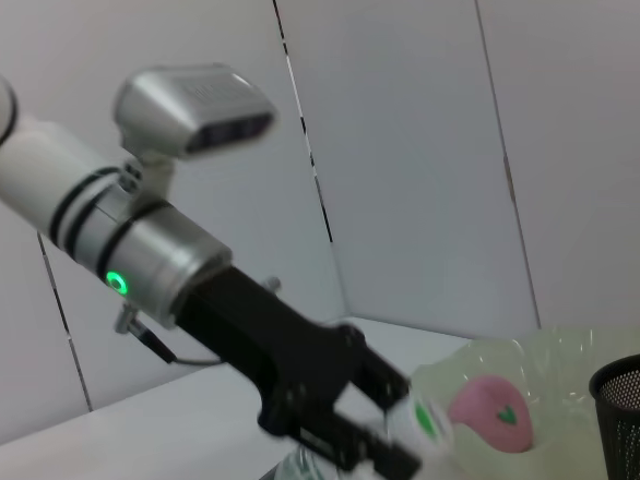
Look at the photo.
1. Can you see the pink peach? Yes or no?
yes
